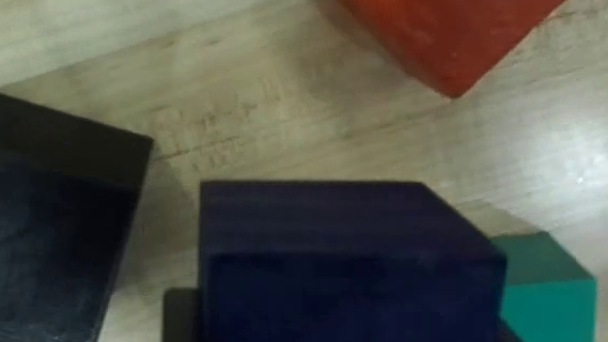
camera to point (151, 278) distance pls
Measure in meters. Round it. -> 0.30 metres
Assess if the green block at (550, 321) is at a larger distance from the camera than point (400, 311). Yes or no? -> Yes
What's the camera's distance to the navy blue block at (349, 338)? Measure in meters. Round it. -> 0.14 metres
is point (461, 0) nearer to camera compared to point (592, 265)
Yes or no? -> Yes
Taking depth into account, what's the distance between the green block at (550, 321) and the navy blue block at (349, 338)? Measure in meters. Round it. -> 0.15 metres
Which of these is closer to the viewer: point (201, 331) or point (258, 145)? -> Point (201, 331)
Estimate the camera's range to point (228, 219). Measure in meters. Round it. -> 0.15 metres
